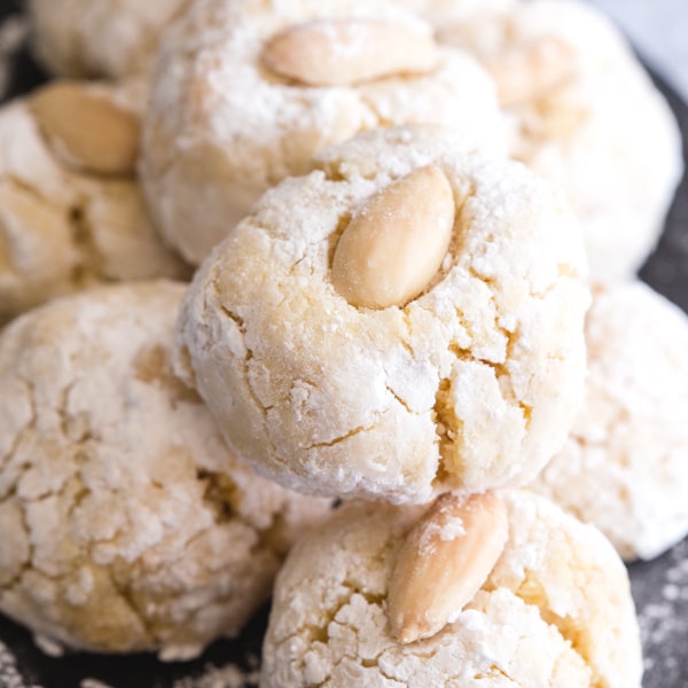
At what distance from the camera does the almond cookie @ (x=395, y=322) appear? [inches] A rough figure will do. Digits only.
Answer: 6
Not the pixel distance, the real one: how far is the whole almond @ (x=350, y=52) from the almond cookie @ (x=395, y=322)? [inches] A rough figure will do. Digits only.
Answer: 2
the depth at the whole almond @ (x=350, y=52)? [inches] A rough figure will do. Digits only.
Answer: 8
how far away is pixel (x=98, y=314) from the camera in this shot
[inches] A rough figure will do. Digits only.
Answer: 8
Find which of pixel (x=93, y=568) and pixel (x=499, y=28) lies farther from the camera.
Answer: pixel (x=499, y=28)
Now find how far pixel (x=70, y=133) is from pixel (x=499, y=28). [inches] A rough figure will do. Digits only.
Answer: 3
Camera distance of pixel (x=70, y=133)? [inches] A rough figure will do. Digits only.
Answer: 9
